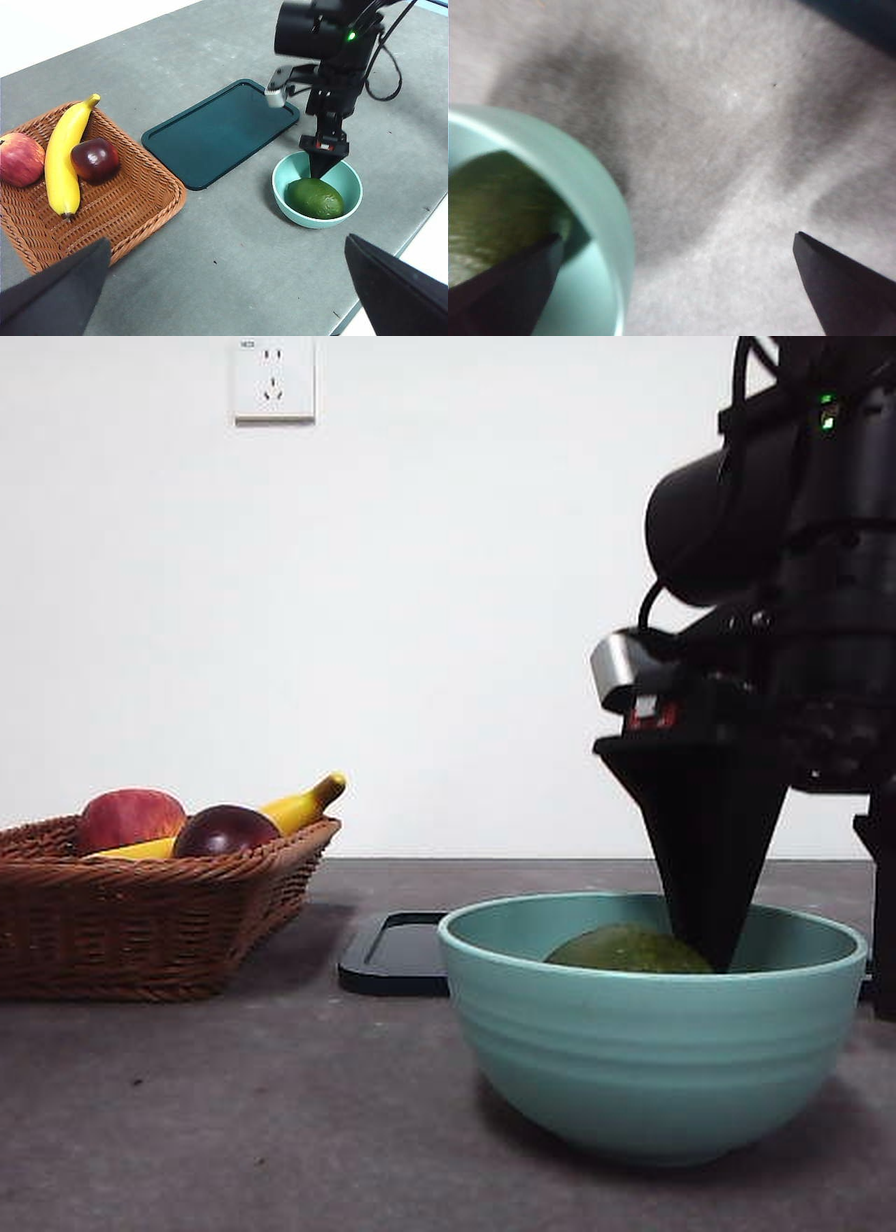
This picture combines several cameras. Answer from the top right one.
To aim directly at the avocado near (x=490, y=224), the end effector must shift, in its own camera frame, up.
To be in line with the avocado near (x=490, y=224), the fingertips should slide 6.6 centimetres to the left.
